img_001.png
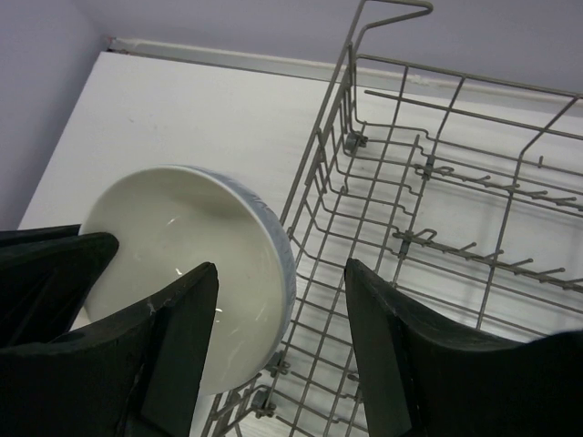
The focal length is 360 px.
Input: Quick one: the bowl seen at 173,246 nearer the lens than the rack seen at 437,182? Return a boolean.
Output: True
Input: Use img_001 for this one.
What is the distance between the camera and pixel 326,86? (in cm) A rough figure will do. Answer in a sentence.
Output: From where the picture was taken, pixel 326,86 is about 59 cm away.
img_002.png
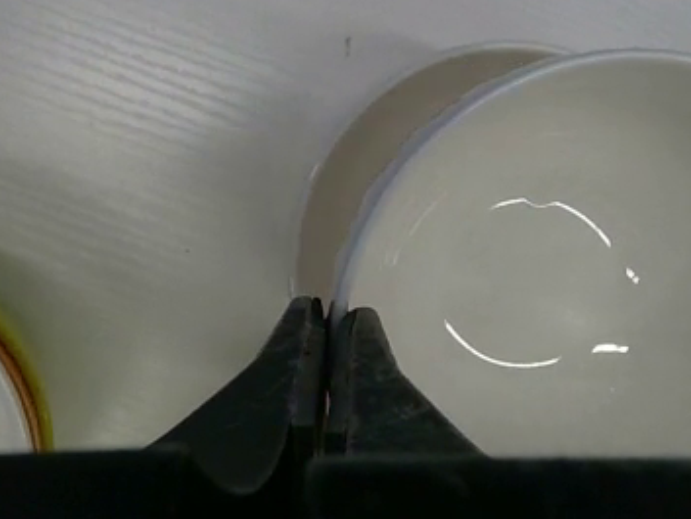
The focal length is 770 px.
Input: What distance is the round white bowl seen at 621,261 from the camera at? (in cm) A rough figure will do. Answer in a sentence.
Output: The round white bowl seen at 621,261 lies at roughly 19 cm from the camera.
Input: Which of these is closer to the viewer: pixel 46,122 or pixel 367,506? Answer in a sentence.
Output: Of pixel 46,122 and pixel 367,506, the one in front from the camera's view is pixel 367,506.
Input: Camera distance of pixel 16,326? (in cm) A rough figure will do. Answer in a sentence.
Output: Pixel 16,326 is at a depth of 26 cm.
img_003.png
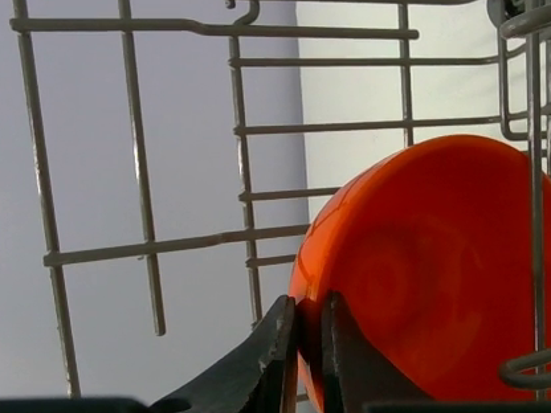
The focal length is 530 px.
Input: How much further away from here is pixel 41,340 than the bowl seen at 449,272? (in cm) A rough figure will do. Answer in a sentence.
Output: Measured from the camera, pixel 41,340 sits behind the bowl seen at 449,272 by 59 cm.
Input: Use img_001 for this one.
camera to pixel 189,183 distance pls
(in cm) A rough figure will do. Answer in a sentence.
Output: Judging by eye, pixel 189,183 is 18 cm from the camera.
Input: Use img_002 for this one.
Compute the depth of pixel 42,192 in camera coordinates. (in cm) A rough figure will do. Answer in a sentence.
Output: Pixel 42,192 lies at roughly 25 cm from the camera.
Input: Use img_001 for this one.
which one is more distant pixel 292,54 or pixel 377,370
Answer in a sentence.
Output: Comparing how far pixel 292,54 and pixel 377,370 are from the camera, the farther is pixel 292,54.
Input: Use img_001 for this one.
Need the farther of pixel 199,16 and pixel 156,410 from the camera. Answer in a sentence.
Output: Out of pixel 199,16 and pixel 156,410, the one further from the camera is pixel 199,16.
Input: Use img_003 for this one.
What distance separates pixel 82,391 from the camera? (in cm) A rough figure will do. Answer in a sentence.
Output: Relative to the camera, pixel 82,391 sits at a depth of 79 cm.
